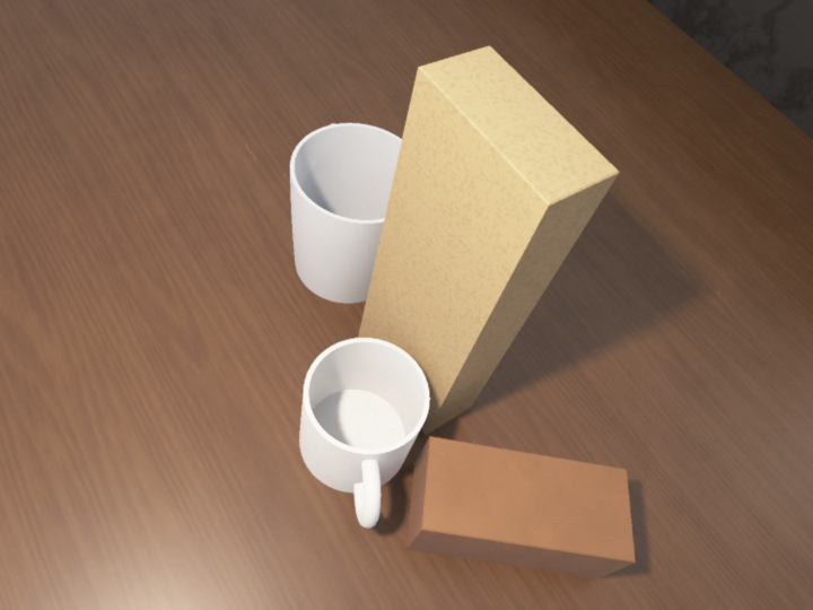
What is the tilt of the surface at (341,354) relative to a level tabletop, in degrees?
90
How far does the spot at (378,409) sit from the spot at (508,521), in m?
0.123
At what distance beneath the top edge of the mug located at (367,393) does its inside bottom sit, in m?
0.070
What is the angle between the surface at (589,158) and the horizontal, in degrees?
0
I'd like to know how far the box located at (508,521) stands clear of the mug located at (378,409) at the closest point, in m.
0.007
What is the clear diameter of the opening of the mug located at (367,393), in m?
0.070
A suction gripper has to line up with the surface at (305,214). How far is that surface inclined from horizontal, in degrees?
88
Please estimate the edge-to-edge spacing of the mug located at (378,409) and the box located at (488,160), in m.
0.007
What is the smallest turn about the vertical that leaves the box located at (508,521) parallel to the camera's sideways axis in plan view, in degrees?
6
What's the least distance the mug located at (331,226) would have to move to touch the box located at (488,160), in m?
0.020
